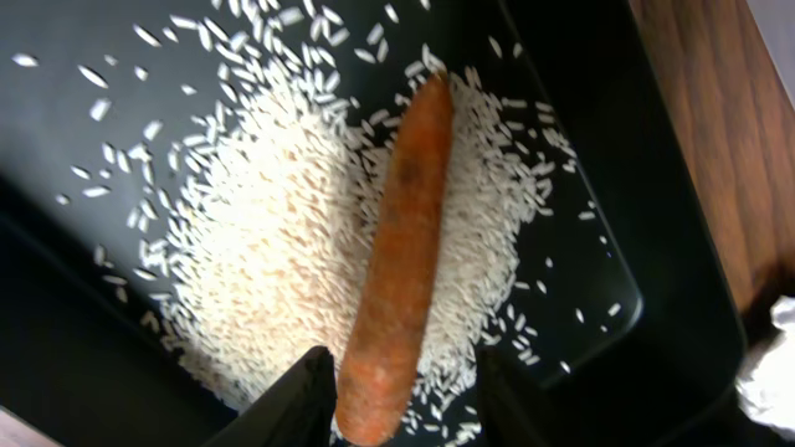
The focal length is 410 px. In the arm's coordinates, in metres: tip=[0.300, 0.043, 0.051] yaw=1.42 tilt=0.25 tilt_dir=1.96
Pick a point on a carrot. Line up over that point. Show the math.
Carrot: pixel (385, 343)
Where the gripper would land: (372, 290)
Gap right in the image ≈ 0.004 m
Gap up in the image ≈ -0.017 m
Image right, in the arm's axes = (cos(yaw), sin(yaw)) = (cos(1.42), sin(1.42)) = (0.150, 0.989)
Image up, in the arm's axes = (-sin(yaw), cos(yaw)) = (-0.989, 0.150)
Move = gap right × image right + gap up × image up = 0.004 × (0.150, 0.989) + (-0.017) × (-0.989, 0.150) = (0.017, 0.001) m
New position = tip + move = (0.300, 0.043) + (0.017, 0.001) = (0.317, 0.044) m
Length of the move = √(0.017² + 0.001²) = 0.017 m
Already lined up (within 0.02 m)? 0.017 < 0.02, so yes
